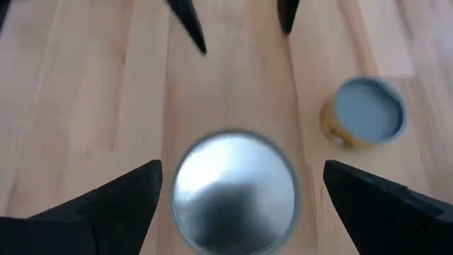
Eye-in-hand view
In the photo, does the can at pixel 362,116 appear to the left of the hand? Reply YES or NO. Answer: NO
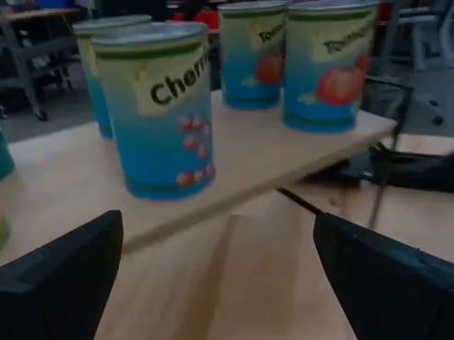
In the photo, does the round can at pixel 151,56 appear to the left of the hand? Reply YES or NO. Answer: YES
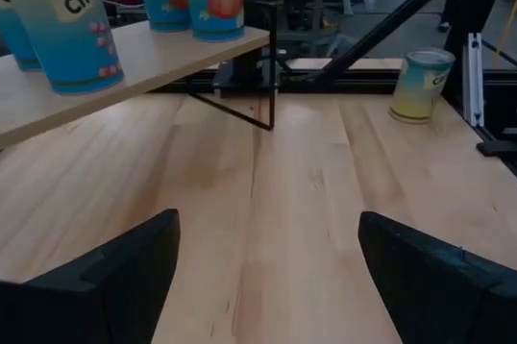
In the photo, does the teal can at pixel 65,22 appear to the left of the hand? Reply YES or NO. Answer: YES
